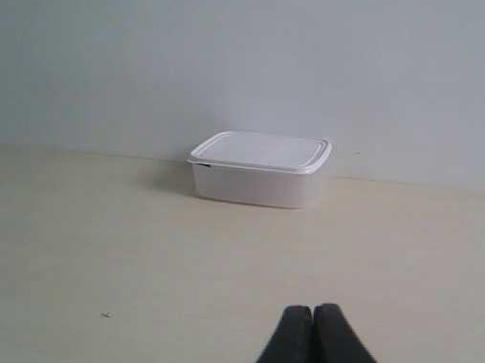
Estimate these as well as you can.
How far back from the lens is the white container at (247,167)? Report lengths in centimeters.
62.7 centimeters
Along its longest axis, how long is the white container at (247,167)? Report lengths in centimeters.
18.6 centimeters
